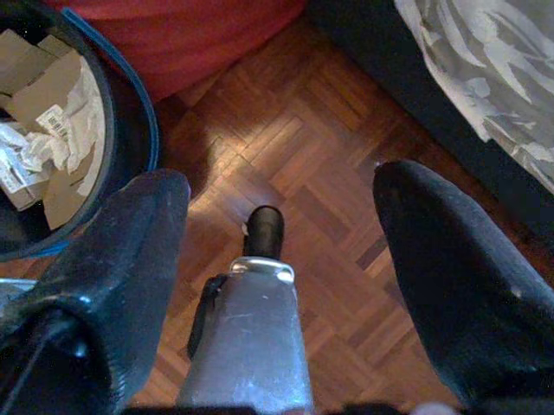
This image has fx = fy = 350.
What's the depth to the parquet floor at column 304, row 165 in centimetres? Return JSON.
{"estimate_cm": 64.6}
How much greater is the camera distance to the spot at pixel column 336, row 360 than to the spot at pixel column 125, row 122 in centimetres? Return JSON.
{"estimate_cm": 28.3}
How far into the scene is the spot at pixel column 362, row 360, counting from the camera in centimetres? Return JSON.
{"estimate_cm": 67.4}
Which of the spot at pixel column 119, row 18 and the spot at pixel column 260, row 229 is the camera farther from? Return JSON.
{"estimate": "spot at pixel column 260, row 229"}
